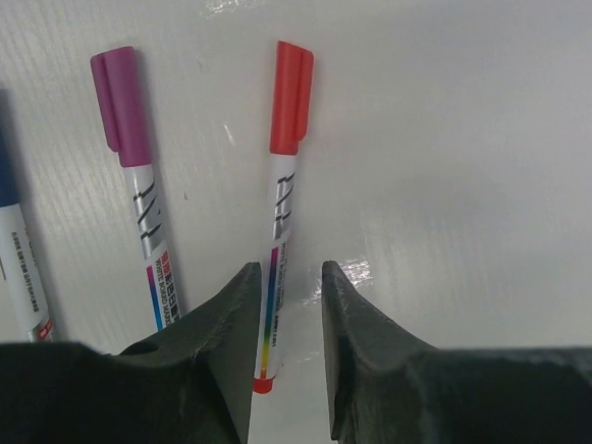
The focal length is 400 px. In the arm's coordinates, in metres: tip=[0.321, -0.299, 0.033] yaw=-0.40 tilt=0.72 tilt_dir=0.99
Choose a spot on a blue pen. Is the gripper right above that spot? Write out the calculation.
Blue pen: at (4, 221)
Going straight down, the gripper lands at: (288, 261)
Error right in the image: about -0.100 m
Error up in the image: about 0.019 m
Image right, in the arm's axes = (cos(yaw), sin(yaw)) = (cos(-0.40), sin(-0.40)) = (0.921, -0.389)
Image up, in the arm's axes = (-sin(yaw), cos(yaw)) = (0.389, 0.921)
Move = error right * image right + error up * image up = -0.100 * (0.921, -0.389) + 0.019 * (0.389, 0.921) = (-0.085, 0.056) m
Goal = tip + move = (0.321, -0.299) + (-0.085, 0.056) = (0.236, -0.243) m
Length of the move = sqrt((-0.085)^2 + 0.056^2) = 0.102 m
Lined up (within 0.02 m)? 0.102 >= 0.02, so no
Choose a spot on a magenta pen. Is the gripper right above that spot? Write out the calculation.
Magenta pen: at (136, 179)
Going straight down, the gripper lands at: (288, 261)
Error right in the image: about -0.056 m
Error up in the image: about 0.034 m
Image right, in the arm's axes = (cos(yaw), sin(yaw)) = (cos(-0.40), sin(-0.40)) = (0.921, -0.389)
Image up, in the arm's axes = (-sin(yaw), cos(yaw)) = (0.389, 0.921)
Move = error right * image right + error up * image up = -0.056 * (0.921, -0.389) + 0.034 * (0.389, 0.921) = (-0.038, 0.053) m
Goal = tip + move = (0.321, -0.299) + (-0.038, 0.053) = (0.283, -0.246) m
Length of the move = sqrt((-0.038)^2 + 0.053^2) = 0.065 m
Lined up (within 0.02 m)? 0.065 >= 0.02, so no
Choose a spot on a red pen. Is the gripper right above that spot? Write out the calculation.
Red pen: at (286, 159)
Going straight down, the gripper lands at: (288, 261)
Error right in the image: about -0.001 m
Error up in the image: about 0.041 m
Image right, in the arm's axes = (cos(yaw), sin(yaw)) = (cos(-0.40), sin(-0.40)) = (0.921, -0.389)
Image up, in the arm's axes = (-sin(yaw), cos(yaw)) = (0.389, 0.921)
Move = error right * image right + error up * image up = -0.001 * (0.921, -0.389) + 0.041 * (0.389, 0.921) = (0.015, 0.038) m
Goal = tip + move = (0.321, -0.299) + (0.015, 0.038) = (0.336, -0.261) m
Length of the move = sqrt(0.015^2 + 0.038^2) = 0.041 m
Lined up (within 0.02 m)? 0.041 >= 0.02, so no
